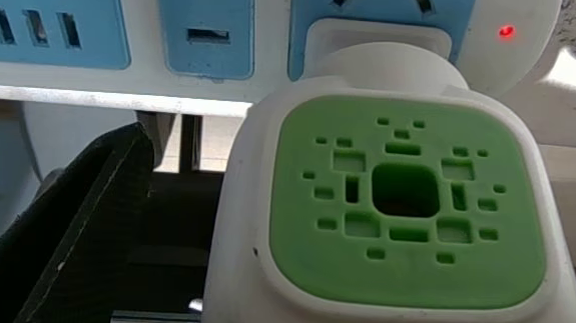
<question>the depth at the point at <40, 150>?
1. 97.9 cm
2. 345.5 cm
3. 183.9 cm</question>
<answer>1. 97.9 cm</answer>
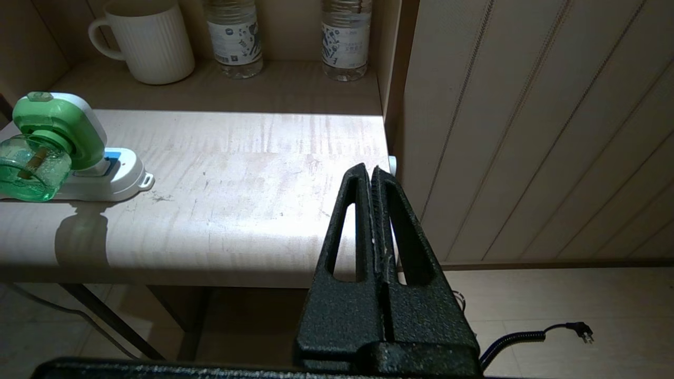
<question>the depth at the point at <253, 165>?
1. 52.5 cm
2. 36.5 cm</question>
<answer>2. 36.5 cm</answer>
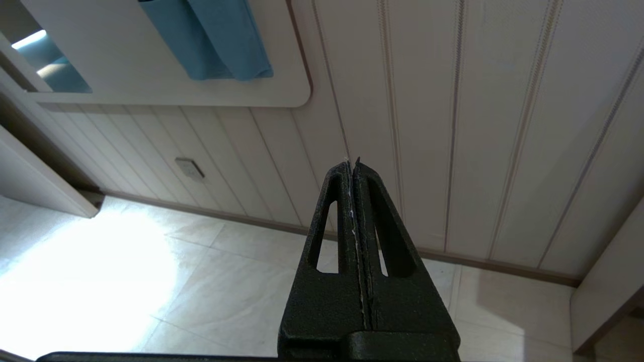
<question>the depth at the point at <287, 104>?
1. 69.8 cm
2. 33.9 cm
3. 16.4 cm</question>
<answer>1. 69.8 cm</answer>
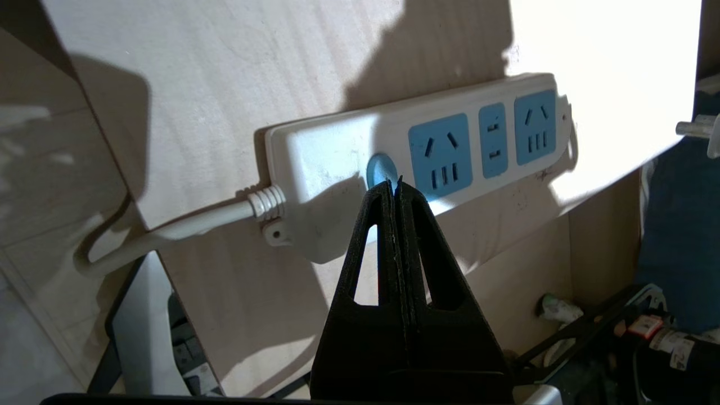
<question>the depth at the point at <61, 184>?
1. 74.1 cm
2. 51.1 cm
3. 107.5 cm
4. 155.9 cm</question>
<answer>1. 74.1 cm</answer>
